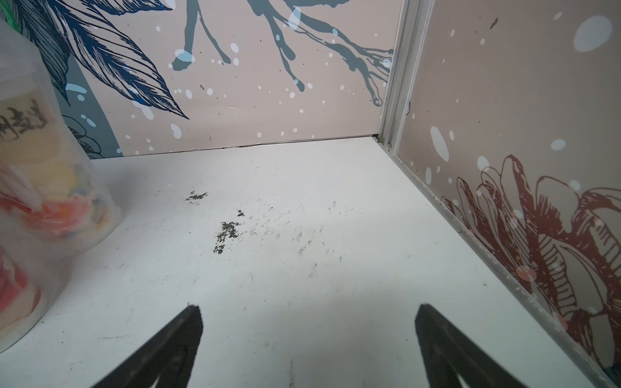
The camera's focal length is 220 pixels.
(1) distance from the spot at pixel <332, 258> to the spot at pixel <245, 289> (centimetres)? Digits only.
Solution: 9.5
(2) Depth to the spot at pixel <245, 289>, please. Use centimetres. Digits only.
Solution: 21.3
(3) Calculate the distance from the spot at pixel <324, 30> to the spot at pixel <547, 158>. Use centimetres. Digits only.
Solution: 36.6
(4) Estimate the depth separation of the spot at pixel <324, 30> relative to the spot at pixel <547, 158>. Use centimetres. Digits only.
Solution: 17.6
